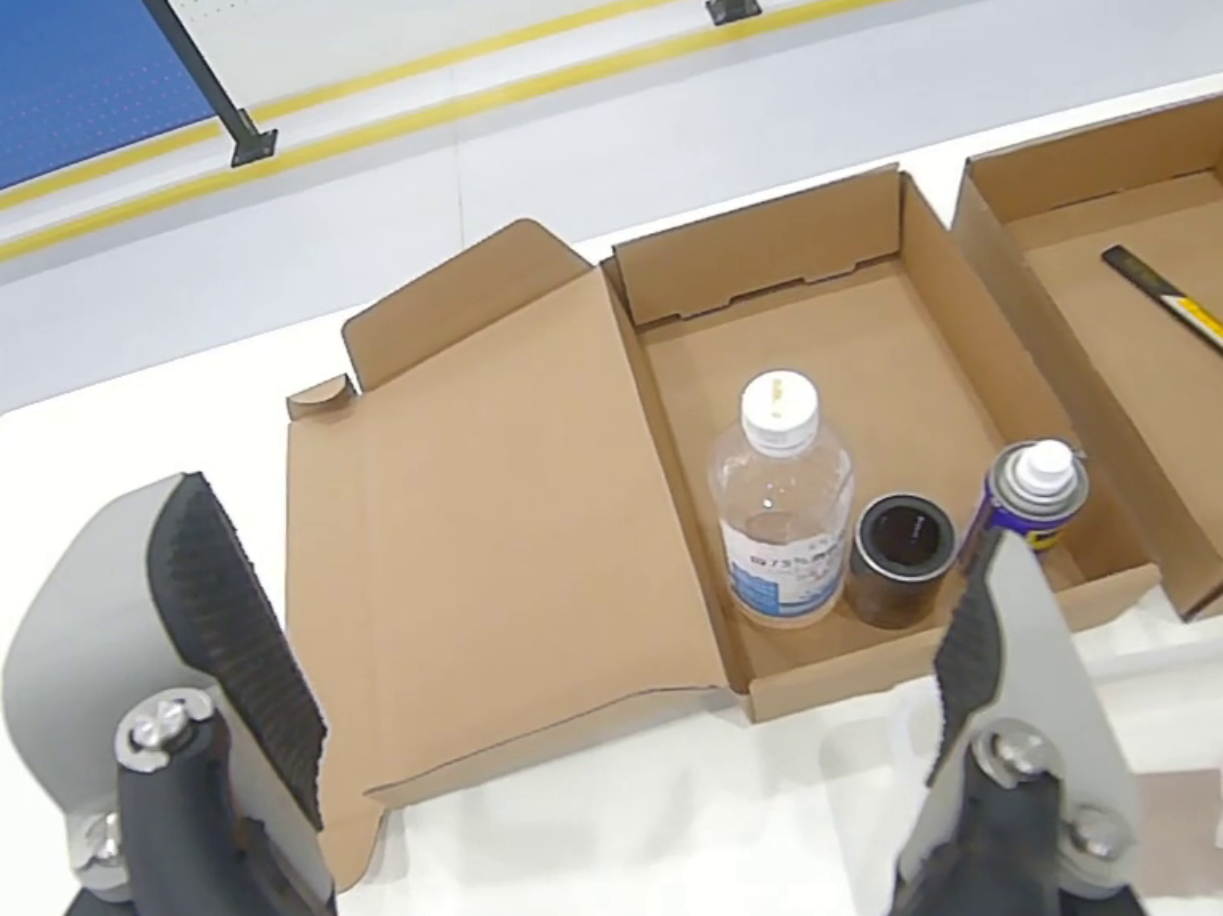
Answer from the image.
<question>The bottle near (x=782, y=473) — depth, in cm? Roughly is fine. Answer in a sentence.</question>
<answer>The bottle near (x=782, y=473) has a depth from the camera of 32 cm.</answer>
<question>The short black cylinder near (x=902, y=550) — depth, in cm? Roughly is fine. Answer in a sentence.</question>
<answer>The short black cylinder near (x=902, y=550) has a depth from the camera of 40 cm.</answer>
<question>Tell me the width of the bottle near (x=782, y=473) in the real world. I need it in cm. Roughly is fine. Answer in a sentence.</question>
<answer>The span of the bottle near (x=782, y=473) from edge to edge is 6 cm.</answer>
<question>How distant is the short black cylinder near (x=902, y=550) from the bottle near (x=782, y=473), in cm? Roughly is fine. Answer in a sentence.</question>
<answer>The vector from the bottle near (x=782, y=473) to the short black cylinder near (x=902, y=550) has a length of 12 cm.</answer>
